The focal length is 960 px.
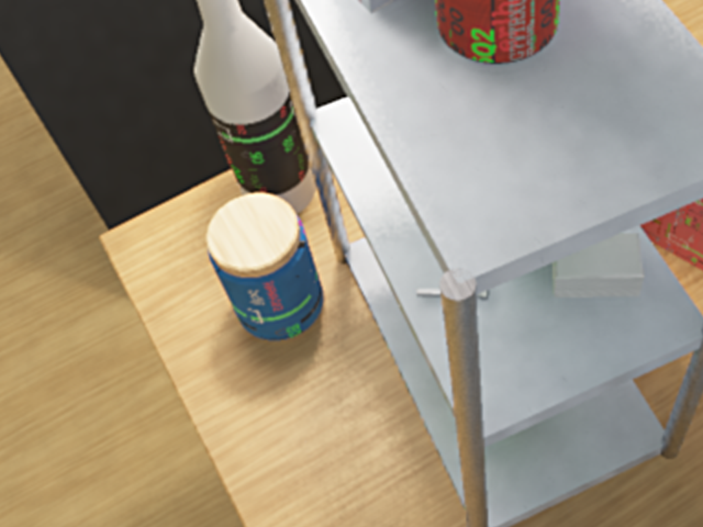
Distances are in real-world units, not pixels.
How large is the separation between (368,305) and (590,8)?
44.6 cm

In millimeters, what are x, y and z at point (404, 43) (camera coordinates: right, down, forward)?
(29, -120, 516)

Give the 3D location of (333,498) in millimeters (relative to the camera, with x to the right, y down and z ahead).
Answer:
(-14, 196, 816)

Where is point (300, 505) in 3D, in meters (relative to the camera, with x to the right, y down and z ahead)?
(-0.042, 0.202, 0.817)

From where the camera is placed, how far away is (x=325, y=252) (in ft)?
3.102

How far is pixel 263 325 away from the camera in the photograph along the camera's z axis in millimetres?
872

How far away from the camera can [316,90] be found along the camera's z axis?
1.511 metres

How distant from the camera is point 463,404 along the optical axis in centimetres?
52.8

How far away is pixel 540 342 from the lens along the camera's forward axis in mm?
628

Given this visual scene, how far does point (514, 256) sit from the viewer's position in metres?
0.436

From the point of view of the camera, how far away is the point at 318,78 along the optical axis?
1491mm

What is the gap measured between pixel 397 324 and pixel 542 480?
191 millimetres

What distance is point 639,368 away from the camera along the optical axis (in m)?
0.612

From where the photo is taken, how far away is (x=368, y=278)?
2.964 feet
